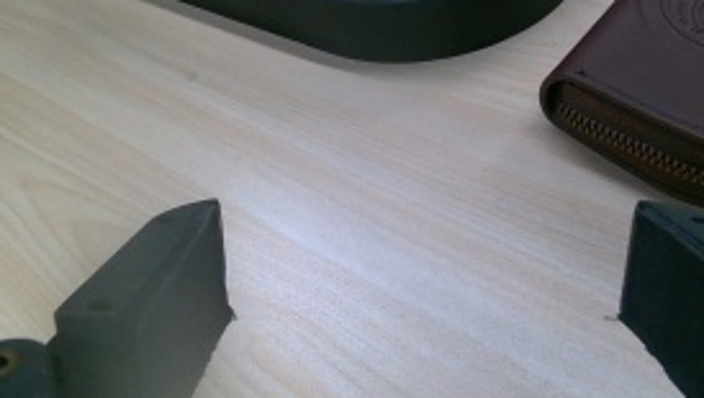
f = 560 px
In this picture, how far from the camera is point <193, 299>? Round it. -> approx. 8 cm
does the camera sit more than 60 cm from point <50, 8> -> no
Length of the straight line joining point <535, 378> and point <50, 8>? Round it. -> approx. 32 cm
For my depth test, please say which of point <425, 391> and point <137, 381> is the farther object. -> point <425, 391>
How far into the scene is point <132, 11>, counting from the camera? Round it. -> approx. 30 cm
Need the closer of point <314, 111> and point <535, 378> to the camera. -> point <535, 378>
